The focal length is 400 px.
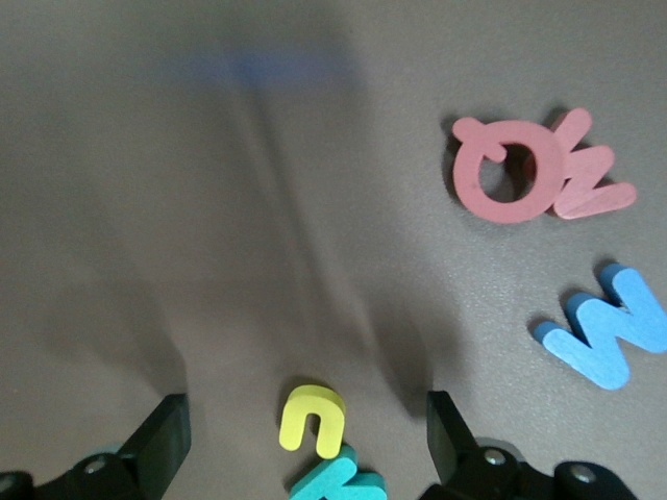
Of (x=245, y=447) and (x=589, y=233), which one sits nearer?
(x=589, y=233)

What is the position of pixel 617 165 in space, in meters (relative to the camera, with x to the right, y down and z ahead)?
(0.094, -0.029, 0.134)

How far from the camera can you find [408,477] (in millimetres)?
156

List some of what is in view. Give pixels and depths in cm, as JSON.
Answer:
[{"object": "teal letter", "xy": [340, 479], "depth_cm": 15.0}]

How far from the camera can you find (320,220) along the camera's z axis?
0.14 meters

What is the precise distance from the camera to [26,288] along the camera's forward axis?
15.8 cm

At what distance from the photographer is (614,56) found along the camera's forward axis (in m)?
0.13

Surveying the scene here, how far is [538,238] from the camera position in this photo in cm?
13.9

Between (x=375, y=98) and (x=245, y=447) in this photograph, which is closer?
(x=375, y=98)

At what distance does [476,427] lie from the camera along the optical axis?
5.94 inches

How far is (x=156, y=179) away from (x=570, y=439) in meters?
0.18

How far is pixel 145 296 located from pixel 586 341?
16.0cm

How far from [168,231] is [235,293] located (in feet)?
0.11

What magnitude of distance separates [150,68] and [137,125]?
2.1 centimetres

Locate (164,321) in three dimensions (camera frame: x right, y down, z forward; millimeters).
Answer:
(-66, 27, 155)

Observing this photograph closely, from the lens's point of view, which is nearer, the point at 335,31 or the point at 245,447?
the point at 335,31

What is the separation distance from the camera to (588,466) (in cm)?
9.6

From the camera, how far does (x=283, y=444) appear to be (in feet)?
0.49
